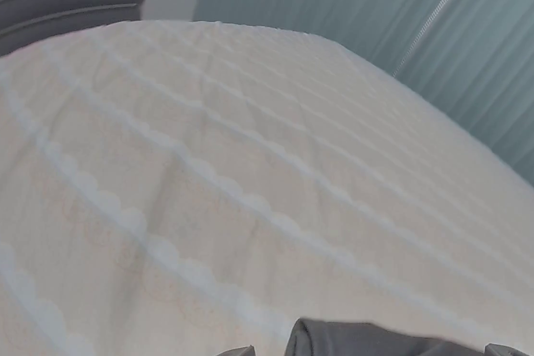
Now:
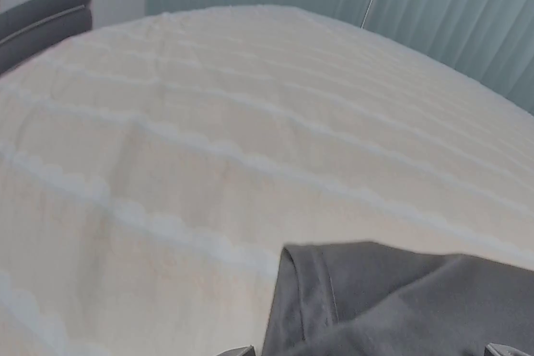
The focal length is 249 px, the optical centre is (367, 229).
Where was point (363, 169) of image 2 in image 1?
[373, 244]
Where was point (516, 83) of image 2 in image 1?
[526, 155]
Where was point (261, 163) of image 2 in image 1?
[287, 225]
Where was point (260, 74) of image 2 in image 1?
[295, 121]
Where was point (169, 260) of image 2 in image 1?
[199, 309]
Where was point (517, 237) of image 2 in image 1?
[495, 324]
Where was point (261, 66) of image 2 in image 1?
[298, 112]
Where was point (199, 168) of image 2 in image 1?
[232, 220]
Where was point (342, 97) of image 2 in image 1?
[365, 161]
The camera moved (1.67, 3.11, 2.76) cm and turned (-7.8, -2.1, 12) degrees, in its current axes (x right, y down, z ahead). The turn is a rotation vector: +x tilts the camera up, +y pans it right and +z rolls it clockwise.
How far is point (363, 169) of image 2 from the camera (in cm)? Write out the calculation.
In image 1: (373, 244)
Lens distortion: small
With the camera's turn undone = (373, 244) rotated by (7.8, 2.1, -12) degrees = (382, 208)
Parallax in y = 208 - 169 = 39 px
Pixels from centre = 208 - 229 = -21 px
Depth = (focal length * move down - pixels from centre * move ahead) / parallax = (249 * 3.11 - (-21) * 2.76) / 39 = (774.39 - (-57.96)) / 39 = 832.35 / 39 = 21.3 cm
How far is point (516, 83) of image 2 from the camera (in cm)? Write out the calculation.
In image 1: (526, 155)
Lens distortion: too large to triangulate
Estimated depth ~ 128.8 cm
